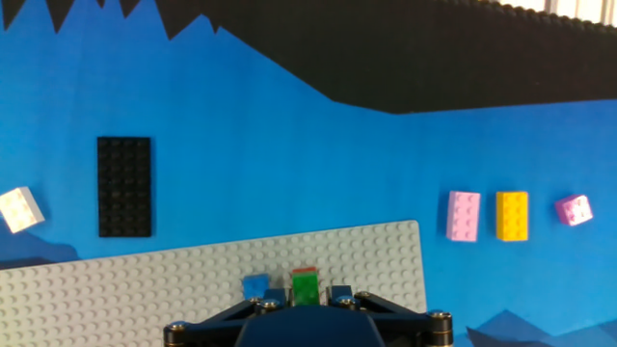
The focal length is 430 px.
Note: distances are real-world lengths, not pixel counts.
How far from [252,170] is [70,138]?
0.380 feet

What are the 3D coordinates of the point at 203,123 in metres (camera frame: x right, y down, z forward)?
(-0.070, -0.036, 0.282)

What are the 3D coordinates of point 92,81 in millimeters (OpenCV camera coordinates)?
(-140, -62, 277)

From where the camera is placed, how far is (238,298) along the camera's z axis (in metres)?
0.287

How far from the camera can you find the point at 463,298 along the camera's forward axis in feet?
0.980

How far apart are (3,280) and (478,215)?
31.4 centimetres

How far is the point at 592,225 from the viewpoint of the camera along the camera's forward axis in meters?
0.301

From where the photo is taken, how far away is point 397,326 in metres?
0.143

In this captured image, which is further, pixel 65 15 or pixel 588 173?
pixel 588 173

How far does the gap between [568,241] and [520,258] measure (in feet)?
0.118

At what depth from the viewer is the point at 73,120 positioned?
0.277 metres

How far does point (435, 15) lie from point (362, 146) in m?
0.097

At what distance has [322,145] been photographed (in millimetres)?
287

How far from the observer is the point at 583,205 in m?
0.290

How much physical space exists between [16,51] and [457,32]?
0.282 metres

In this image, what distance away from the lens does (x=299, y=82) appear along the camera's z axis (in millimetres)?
284

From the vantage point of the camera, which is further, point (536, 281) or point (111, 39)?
point (536, 281)

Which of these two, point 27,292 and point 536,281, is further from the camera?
point 536,281

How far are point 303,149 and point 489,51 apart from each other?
139 mm

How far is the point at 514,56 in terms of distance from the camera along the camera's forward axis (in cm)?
29.1

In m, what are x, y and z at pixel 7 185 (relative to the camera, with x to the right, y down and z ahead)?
(-0.195, 0.004, 0.277)
